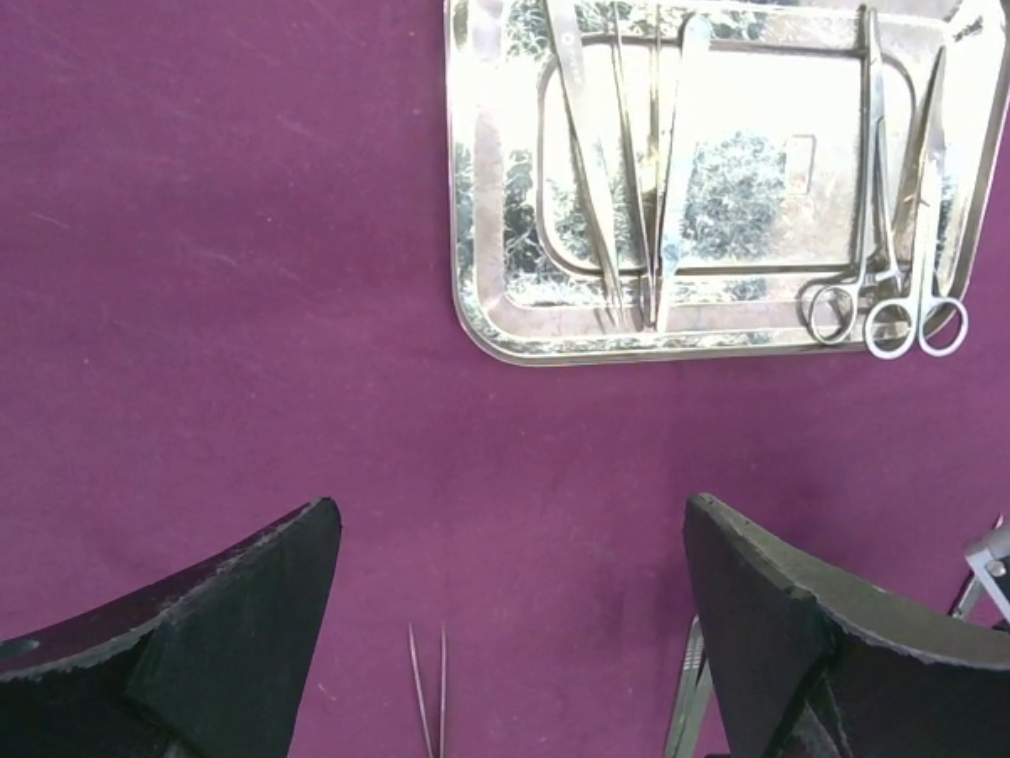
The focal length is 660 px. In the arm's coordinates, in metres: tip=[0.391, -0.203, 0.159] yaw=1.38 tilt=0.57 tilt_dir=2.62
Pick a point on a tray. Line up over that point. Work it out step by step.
Tray: pixel (770, 210)
Going straight down, the gripper lands at: (458, 352)
Offset right in the picture ≈ 0.142 m
Offset up in the picture ≈ 0.058 m
Picture right, in the arm's axes = (cos(yaw), sin(yaw)) = (cos(1.38), sin(1.38)) = (0.190, 0.982)
Picture up, in the arm's axes = (-sin(yaw), cos(yaw)) = (-0.982, 0.190)
Move = offset right × picture right + offset up × picture up = 0.142 × (0.190, 0.982) + 0.058 × (-0.982, 0.190) = (-0.030, 0.150) m
Target = tip + move = (0.391, -0.203) + (-0.030, 0.150) = (0.361, -0.053) m
Length of the move = √((-0.030)² + 0.150²) = 0.153 m
Lined up before moving (within 0.02 m)? 0.153 ≥ 0.02, so no
